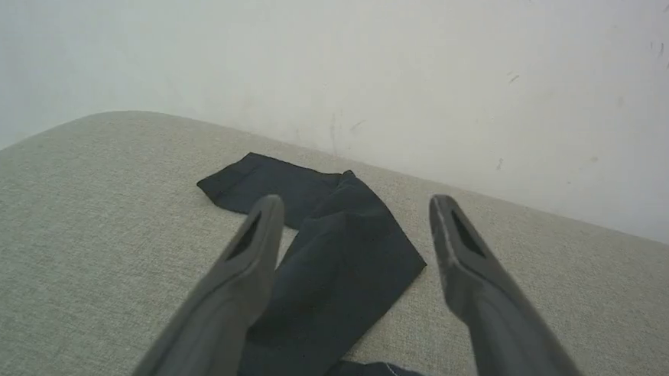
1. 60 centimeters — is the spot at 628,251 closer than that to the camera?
Yes.
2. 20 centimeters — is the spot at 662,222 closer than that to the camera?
No.
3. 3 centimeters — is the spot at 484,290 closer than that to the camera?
No.
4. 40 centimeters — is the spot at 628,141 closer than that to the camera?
No.
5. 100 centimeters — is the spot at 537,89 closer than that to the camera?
Yes.
